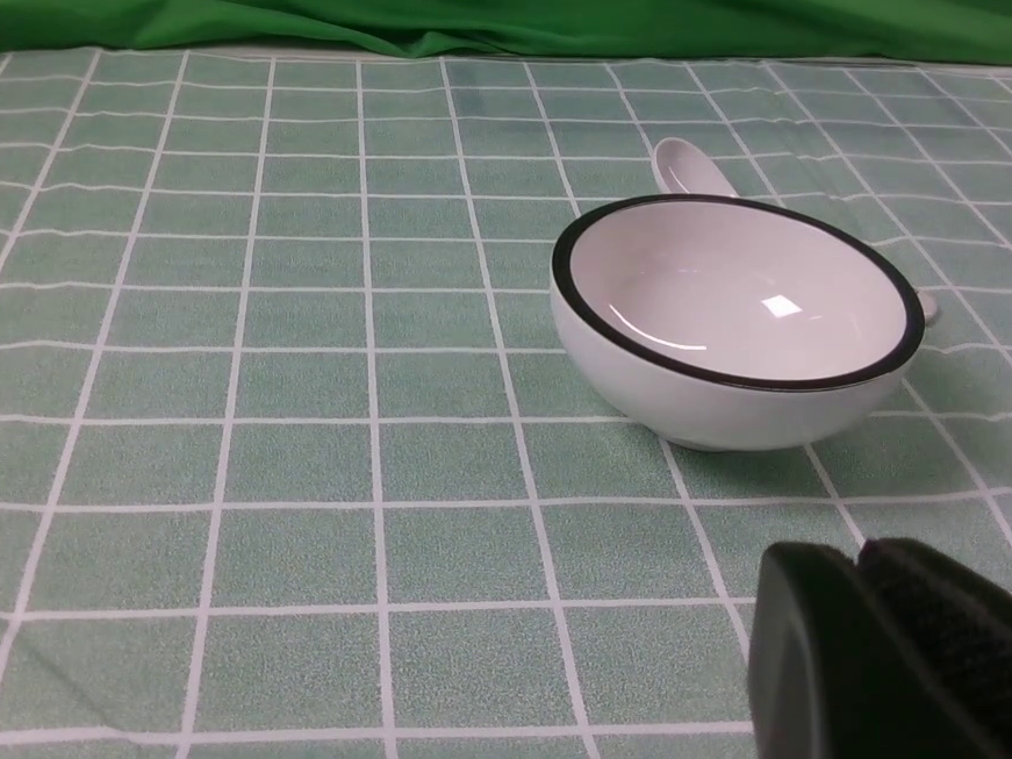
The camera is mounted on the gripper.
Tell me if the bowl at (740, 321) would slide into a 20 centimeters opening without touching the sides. Yes
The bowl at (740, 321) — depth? 14.3 inches
